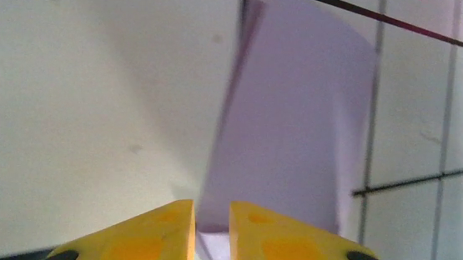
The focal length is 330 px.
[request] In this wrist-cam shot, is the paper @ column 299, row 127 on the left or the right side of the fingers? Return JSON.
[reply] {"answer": "right"}
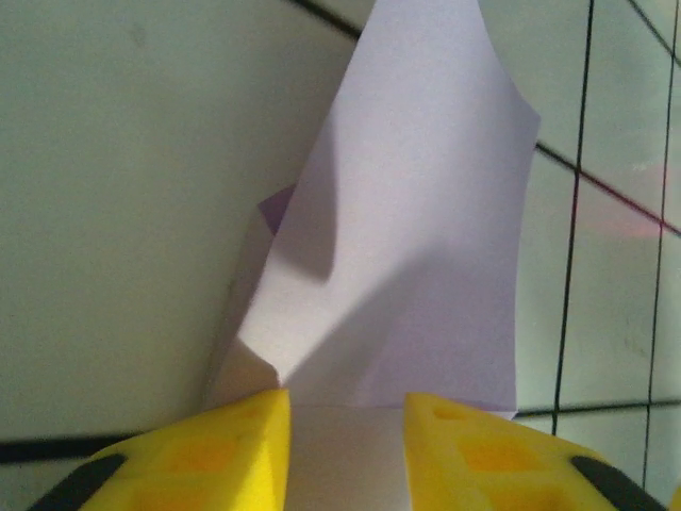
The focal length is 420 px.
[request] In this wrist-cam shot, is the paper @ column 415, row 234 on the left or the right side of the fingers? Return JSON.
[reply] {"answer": "right"}
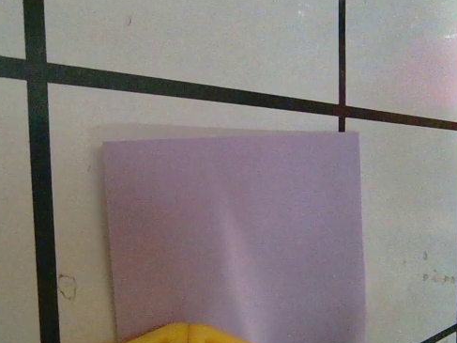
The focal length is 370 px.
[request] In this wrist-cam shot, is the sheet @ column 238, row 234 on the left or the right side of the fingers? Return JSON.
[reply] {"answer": "right"}
